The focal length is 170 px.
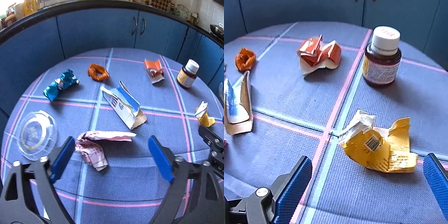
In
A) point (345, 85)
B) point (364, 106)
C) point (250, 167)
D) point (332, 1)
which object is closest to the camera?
point (250, 167)

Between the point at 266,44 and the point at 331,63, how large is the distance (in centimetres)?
15.0

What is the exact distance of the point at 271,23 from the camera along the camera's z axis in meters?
0.422

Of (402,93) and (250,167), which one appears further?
(402,93)

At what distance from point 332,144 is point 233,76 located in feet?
0.657

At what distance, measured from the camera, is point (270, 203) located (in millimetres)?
72

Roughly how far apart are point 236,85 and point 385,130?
0.719ft

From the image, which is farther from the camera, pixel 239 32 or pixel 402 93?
pixel 239 32

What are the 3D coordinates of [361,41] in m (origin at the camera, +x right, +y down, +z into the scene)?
(0.041, -0.121, 0.279)

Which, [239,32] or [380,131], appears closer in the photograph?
[380,131]

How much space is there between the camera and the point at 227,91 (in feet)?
0.604

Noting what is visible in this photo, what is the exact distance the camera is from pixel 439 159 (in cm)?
14.8

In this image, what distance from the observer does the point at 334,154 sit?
0.161 meters

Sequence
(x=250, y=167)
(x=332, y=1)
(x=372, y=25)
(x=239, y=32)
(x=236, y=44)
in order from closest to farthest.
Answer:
(x=250, y=167) < (x=236, y=44) < (x=239, y=32) < (x=332, y=1) < (x=372, y=25)

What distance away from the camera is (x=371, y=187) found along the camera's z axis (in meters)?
0.139

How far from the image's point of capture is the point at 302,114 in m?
0.191

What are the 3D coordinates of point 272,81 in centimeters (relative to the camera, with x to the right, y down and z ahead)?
(-8.9, -4.2, 22.7)

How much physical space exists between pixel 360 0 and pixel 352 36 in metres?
0.275

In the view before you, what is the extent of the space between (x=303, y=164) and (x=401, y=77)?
18.1 cm

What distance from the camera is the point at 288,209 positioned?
0.078m

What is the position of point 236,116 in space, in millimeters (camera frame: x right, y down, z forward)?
(-126, 6, 190)

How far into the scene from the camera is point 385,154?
143mm

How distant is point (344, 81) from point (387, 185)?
13.7cm
